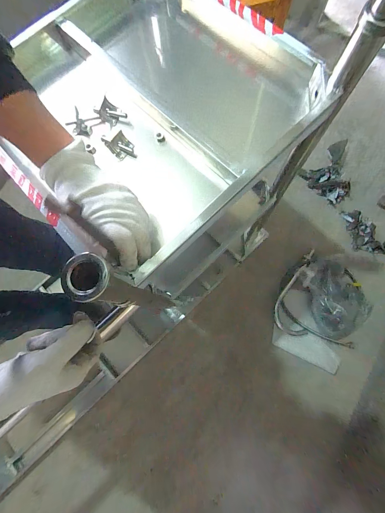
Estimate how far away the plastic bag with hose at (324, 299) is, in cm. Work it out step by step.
Opposite edges: (280, 287), (372, 307)
Actual size ≈ 34.9 cm
Size in pixels = √((372 − 280)² + (307 − 287)²) = 94 px
Focal length ≈ 240 px
Distance from the camera = focal length × actual size / size in pixels = 240 × 34.9 / 94 = 89.1 cm
